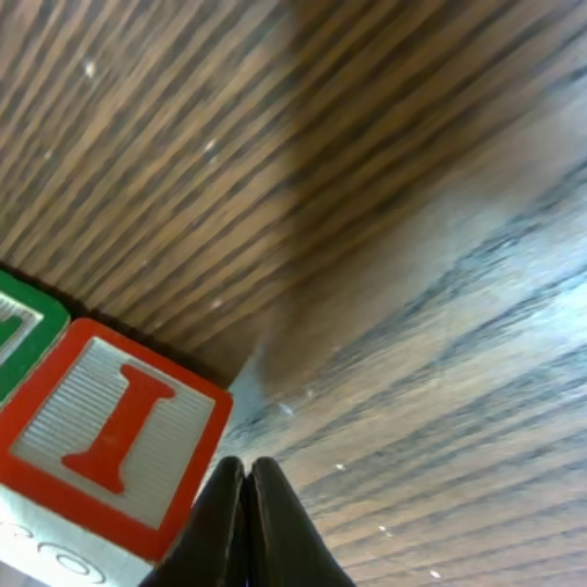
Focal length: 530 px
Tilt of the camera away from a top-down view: 41°
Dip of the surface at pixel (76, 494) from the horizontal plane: 83°
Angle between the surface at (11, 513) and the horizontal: 3°
